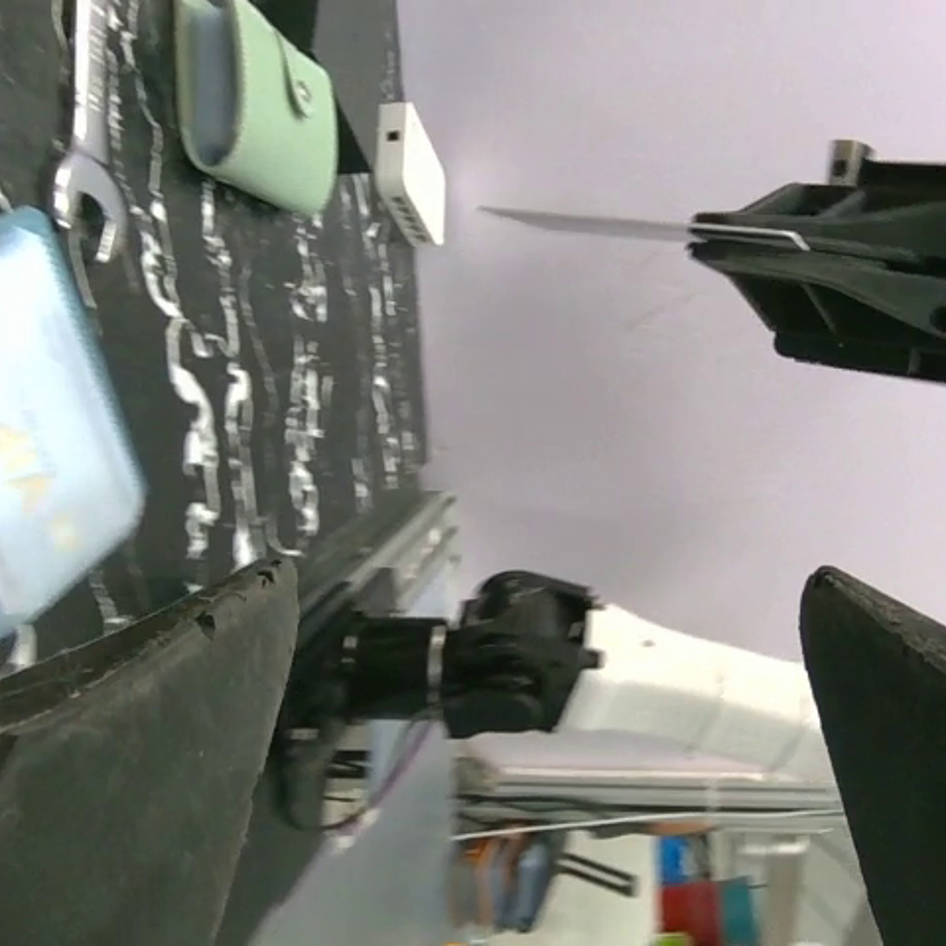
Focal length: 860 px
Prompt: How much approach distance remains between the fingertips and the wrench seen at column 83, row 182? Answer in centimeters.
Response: 17.6 centimeters

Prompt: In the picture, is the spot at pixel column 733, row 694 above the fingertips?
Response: no

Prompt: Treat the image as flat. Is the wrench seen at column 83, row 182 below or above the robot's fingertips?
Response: above

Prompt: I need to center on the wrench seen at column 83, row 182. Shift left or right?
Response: left

